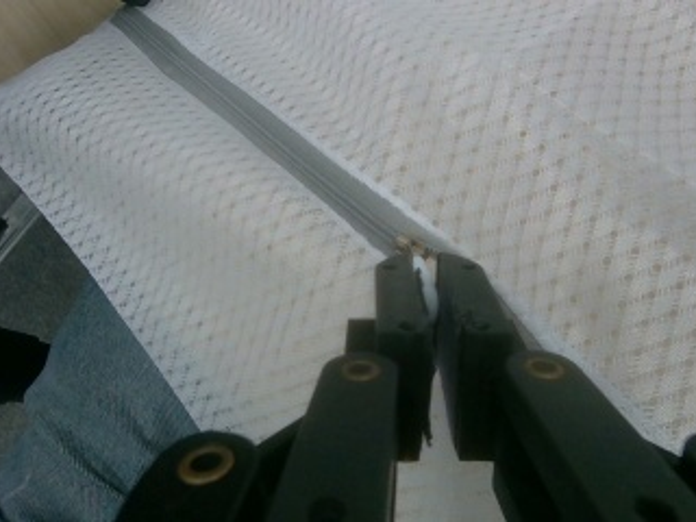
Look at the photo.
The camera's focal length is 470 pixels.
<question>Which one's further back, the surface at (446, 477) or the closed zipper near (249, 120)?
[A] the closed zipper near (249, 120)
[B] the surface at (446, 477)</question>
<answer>[A]</answer>
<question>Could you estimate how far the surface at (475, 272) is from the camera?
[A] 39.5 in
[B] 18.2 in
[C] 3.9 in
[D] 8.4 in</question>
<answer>[C]</answer>
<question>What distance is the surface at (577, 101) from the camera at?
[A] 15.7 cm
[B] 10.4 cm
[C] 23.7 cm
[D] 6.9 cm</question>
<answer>[A]</answer>
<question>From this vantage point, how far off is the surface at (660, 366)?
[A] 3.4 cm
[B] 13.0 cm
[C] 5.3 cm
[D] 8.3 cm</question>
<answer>[B]</answer>
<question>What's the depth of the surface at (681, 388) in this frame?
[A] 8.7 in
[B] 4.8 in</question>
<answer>[B]</answer>
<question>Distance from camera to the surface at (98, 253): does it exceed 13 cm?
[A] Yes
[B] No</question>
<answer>[A]</answer>
